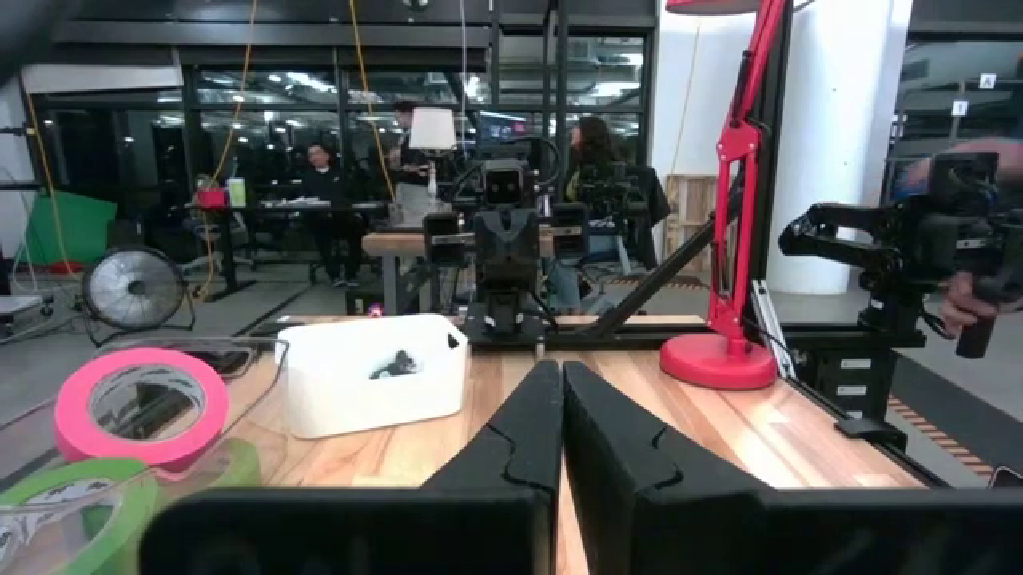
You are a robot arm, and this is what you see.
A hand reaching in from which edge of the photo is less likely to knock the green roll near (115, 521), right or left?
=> right
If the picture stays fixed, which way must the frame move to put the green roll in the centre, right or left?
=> left
